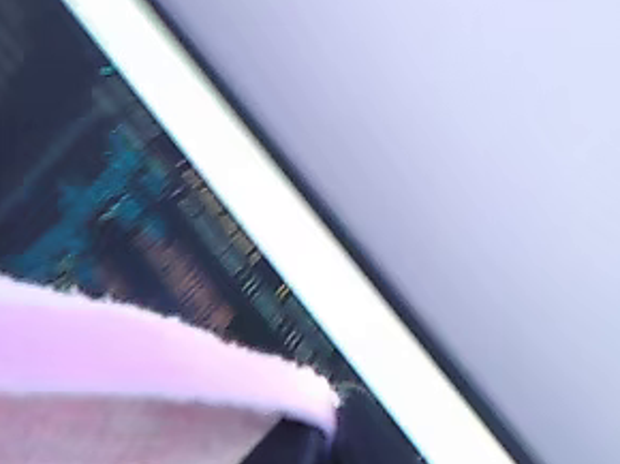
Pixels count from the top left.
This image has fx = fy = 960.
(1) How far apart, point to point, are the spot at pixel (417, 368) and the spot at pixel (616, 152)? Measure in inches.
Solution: 3.9
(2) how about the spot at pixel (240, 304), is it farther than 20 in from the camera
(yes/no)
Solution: no
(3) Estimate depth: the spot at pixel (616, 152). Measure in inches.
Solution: 12.9
